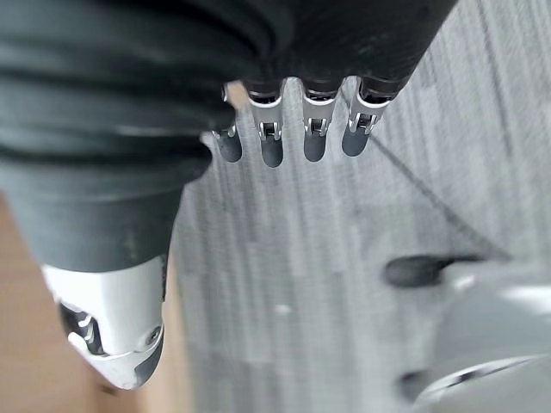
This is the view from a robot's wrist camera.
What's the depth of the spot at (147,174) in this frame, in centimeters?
The spot at (147,174) sits about 5.8 centimeters away.

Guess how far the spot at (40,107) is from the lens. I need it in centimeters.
About 4.7 centimeters.

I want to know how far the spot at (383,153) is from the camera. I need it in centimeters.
It's roughly 59.7 centimeters from the lens.

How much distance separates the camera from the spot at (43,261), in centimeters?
It's 6.7 centimeters away.

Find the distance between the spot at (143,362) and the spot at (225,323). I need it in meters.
~0.723 meters

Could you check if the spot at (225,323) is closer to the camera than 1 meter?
Yes

